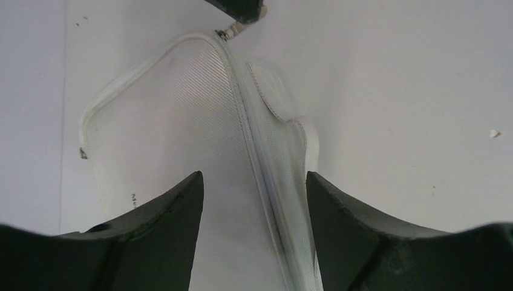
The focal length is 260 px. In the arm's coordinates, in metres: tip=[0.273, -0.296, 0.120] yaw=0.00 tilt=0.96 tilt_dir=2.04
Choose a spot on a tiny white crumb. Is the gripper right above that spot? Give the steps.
Tiny white crumb: at (494, 133)
Spot straight below the gripper: (278, 171)
Gap right in the image ≈ 0.121 m
Gap up in the image ≈ 0.025 m
Image right, in the arm's axes = (cos(yaw), sin(yaw)) = (cos(0.00), sin(0.00)) = (1.000, 0.000)
Image up, in the arm's axes = (-sin(yaw), cos(yaw)) = (0.000, 1.000)
Move = gap right * image right + gap up * image up = 0.121 * (1.000, 0.000) + 0.025 * (0.000, 1.000) = (0.121, 0.025) m
Target = tip + move = (0.273, -0.296) + (0.121, 0.025) = (0.394, -0.271) m
Length of the move = sqrt(0.121^2 + 0.025^2) = 0.124 m
Lined up (within 0.02 m)? 0.124 >= 0.02, so no
